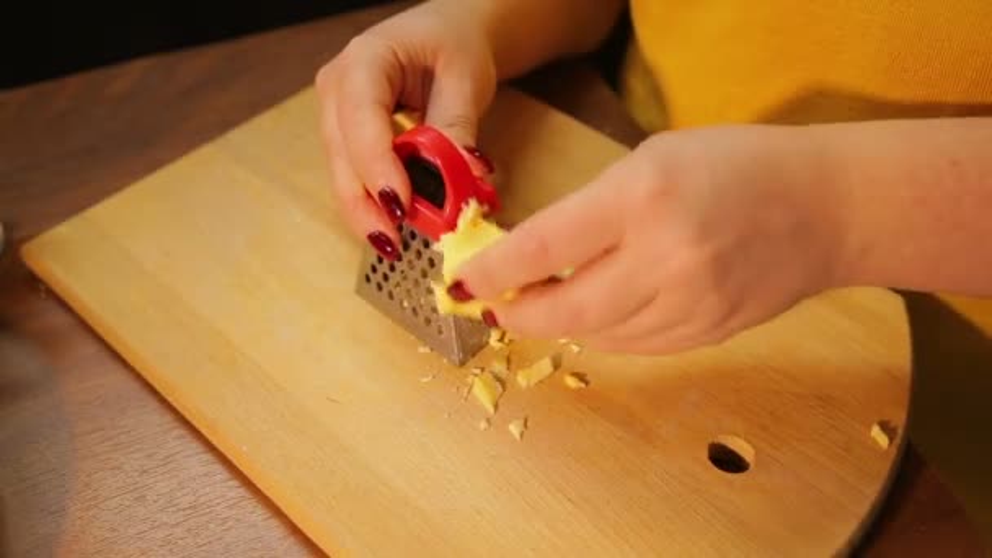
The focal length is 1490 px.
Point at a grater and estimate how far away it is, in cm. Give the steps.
Position in the image: (418, 247)
Opposite edges: (423, 343), (433, 128)
Span in the image = √((433 - 423)² + (343 - 128)²) = 215 px
True span ≈ 8.1 cm
Distance from the camera = focal length × true span / span in the image = 1490 × 8.1 / 215 = 56.1 cm
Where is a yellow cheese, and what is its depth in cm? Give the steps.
Position in the image: (460, 253)
Opposite edges: (451, 314), (475, 199)
Span in the image = √((475 - 451)² + (314 - 199)²) = 117 px
True span ≈ 4.2 cm
Distance from the camera = focal length × true span / span in the image = 1490 × 4.2 / 117 = 53.5 cm
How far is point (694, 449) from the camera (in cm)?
53.9
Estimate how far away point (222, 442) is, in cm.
54.9
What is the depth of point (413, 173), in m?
0.56
